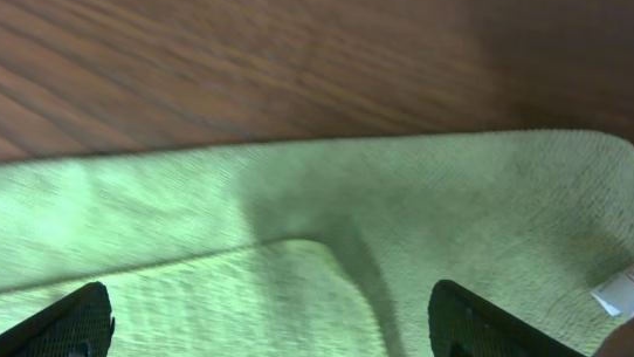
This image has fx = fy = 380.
- how far left or right do the fingers have to go to be in line with the cloth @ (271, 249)
- 0.1 inches right
- Give the along-axis distance from the fingertip plane to the cloth.
- Approximately 2.5 inches
